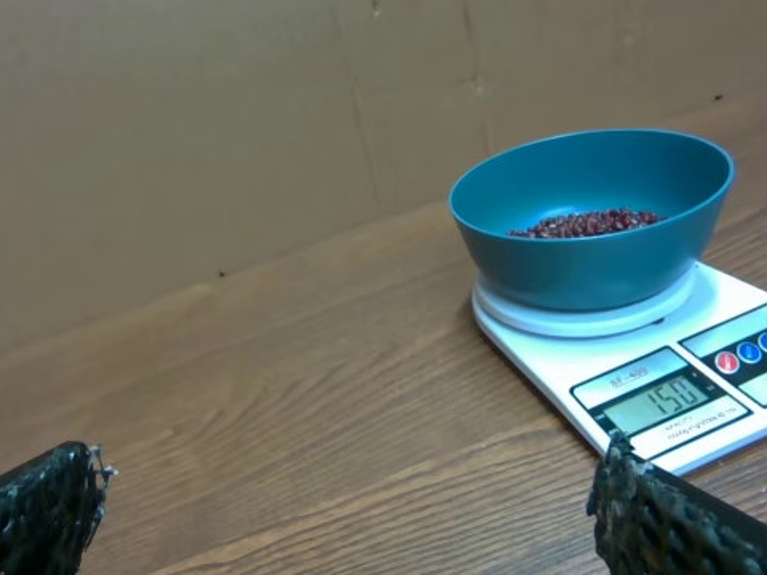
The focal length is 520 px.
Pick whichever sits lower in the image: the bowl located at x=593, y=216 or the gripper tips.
the gripper tips

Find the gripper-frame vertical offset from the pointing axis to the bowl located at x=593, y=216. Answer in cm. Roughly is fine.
down by 5 cm

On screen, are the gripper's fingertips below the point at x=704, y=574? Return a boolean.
false

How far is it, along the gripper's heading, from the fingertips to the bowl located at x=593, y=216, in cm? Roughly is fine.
approximately 30 cm

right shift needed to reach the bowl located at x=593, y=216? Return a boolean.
true

